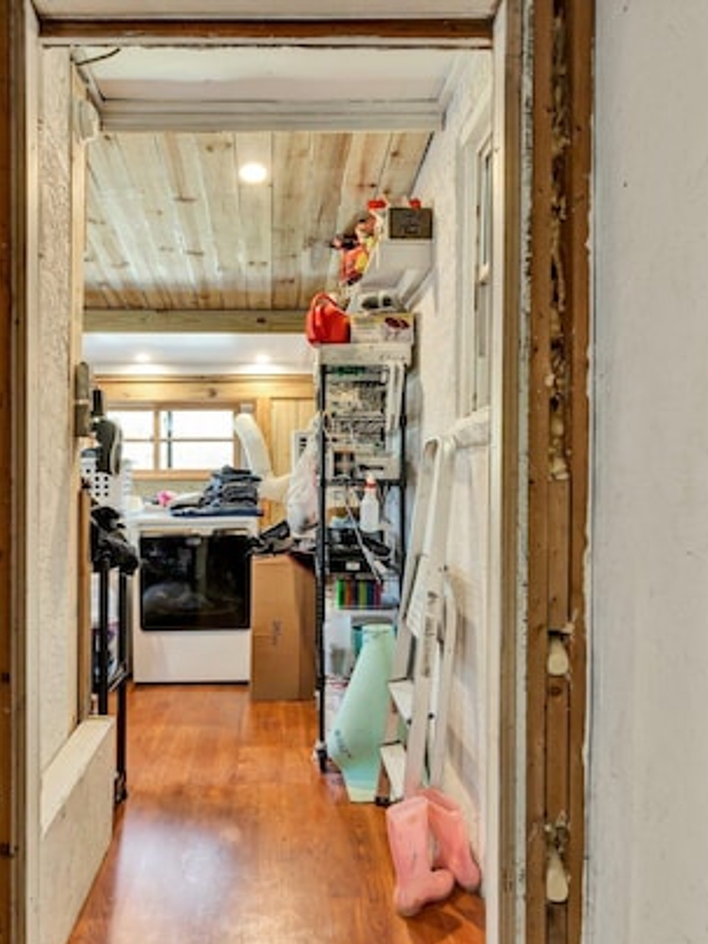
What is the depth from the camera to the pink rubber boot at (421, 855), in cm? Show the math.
Edge pixels: (394, 804), (428, 904)
Physical size across the view: about 29.1 cm
Size in pixels = sqrt((428 - 394)^2 + (904 - 804)^2) = 106 px
Focal length: about 780 px
Depth = focal length * physical size / size in pixels = 780 * 29.1 / 106 = 214.1 cm
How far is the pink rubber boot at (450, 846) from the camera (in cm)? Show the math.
Edge pixels: (435, 789), (466, 891)
Physical size across the view: about 30.1 cm
Size in pixels = sqrt((466 - 435)^2 + (891 - 789)^2) = 107 px
Depth = focal length * physical size / size in pixels = 780 * 30.1 / 107 = 219.4 cm
